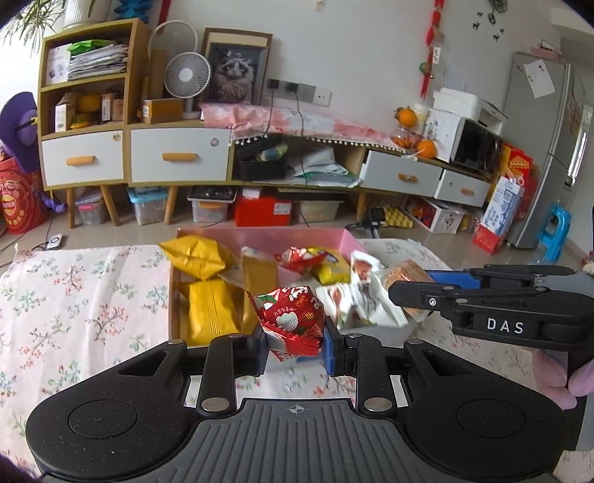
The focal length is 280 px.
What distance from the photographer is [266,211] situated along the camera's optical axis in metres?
1.126

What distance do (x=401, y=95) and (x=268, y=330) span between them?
1.549 m

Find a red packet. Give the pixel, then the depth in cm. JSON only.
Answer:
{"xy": [291, 316], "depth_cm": 12.9}

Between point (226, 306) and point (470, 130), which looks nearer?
point (226, 306)

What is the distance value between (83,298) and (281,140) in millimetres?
879

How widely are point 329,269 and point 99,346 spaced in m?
0.290

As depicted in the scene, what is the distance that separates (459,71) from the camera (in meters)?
1.221

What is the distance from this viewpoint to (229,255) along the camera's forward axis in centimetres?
29.2

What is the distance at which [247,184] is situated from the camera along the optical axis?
3.368 ft

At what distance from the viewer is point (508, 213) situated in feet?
4.141

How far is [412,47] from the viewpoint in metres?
1.094

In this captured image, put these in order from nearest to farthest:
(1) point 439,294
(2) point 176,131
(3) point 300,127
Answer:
1. (1) point 439,294
2. (2) point 176,131
3. (3) point 300,127

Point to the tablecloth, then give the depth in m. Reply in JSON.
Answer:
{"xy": [74, 297], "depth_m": 0.261}

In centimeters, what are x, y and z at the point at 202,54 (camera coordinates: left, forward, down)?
(39.9, 87.6, -83.9)

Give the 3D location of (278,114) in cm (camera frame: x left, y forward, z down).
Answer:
(7.5, 96.3, -54.3)

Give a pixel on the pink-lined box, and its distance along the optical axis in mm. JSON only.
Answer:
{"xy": [260, 234], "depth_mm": 386}

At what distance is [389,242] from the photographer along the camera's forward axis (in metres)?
0.531

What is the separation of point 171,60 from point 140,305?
3.162ft

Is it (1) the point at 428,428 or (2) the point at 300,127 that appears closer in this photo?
(1) the point at 428,428

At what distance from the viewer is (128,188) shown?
948 mm
